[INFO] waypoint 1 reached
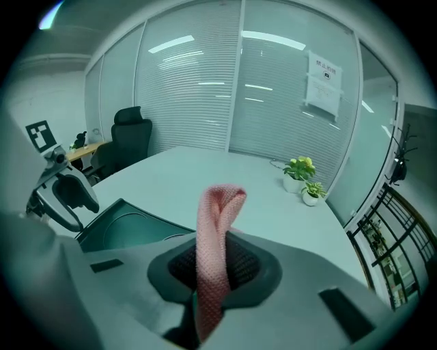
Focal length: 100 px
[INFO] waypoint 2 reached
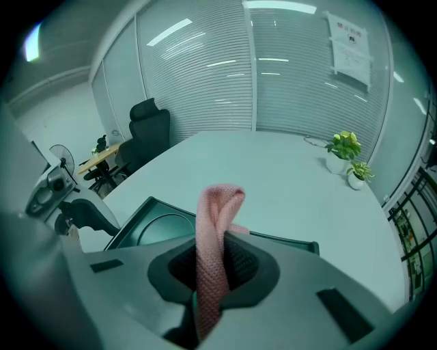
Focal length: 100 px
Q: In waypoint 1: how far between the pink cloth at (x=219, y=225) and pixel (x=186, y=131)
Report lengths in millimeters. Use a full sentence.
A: distance from the pink cloth at (x=219, y=225) to pixel (x=186, y=131) is roughly 885 millimeters
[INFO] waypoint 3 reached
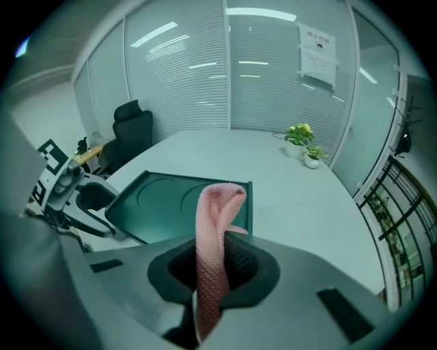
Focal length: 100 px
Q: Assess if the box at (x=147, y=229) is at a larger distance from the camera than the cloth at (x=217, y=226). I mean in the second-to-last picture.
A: yep
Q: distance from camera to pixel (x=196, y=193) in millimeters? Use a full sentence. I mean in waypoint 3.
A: Pixel (x=196, y=193) is at a depth of 170 millimeters.
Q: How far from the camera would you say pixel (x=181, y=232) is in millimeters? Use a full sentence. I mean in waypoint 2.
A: From the lens, pixel (x=181, y=232) is about 112 millimeters away.
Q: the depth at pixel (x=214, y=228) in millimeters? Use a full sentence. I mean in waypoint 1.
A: The picture puts pixel (x=214, y=228) at a depth of 81 millimeters.
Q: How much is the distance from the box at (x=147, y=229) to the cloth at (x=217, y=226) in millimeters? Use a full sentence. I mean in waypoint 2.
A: Going straight from the box at (x=147, y=229) to the cloth at (x=217, y=226) covers 103 millimeters.
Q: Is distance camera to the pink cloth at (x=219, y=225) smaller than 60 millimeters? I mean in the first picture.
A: nope
